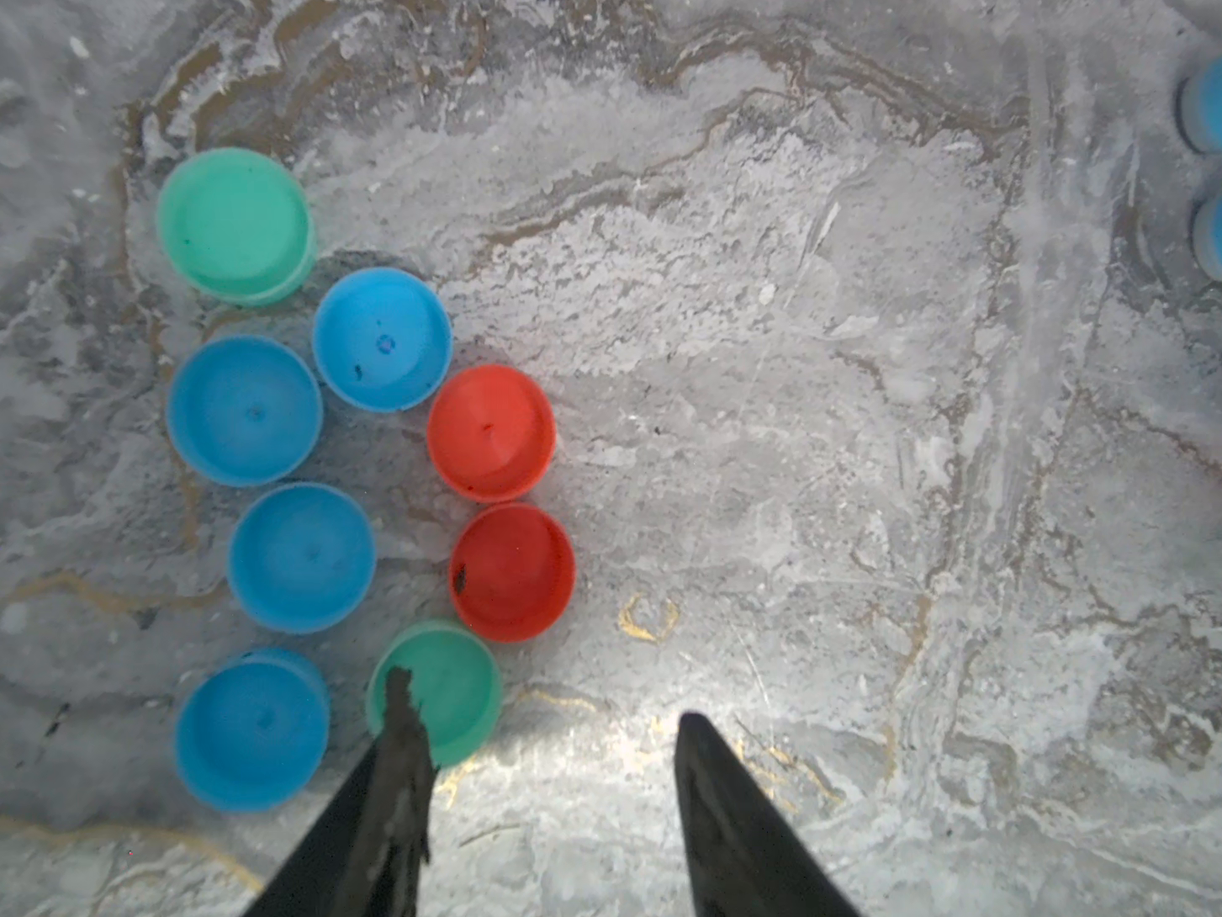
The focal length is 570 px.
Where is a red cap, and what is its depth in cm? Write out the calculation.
Position in the image: (510, 580)
Endpoints: (449, 572), (575, 572)
Apparent size = 575 - 449 = 126 px
Real size: about 2.6 cm
Distance from the camera = focal length * real size / apparent size = 570 * 2.6 / 126 = 11.8 cm
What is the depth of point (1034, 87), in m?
0.16
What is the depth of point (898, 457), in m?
0.15
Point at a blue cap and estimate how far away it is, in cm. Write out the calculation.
Position in the image: (252, 727)
Endpoints: (252, 652), (252, 809)
Apparent size = 809 - 652 = 157 px
Real size: about 2.8 cm
Distance from the camera = focal length * real size / apparent size = 570 * 2.8 / 157 = 10.2 cm
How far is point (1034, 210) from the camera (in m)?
0.16
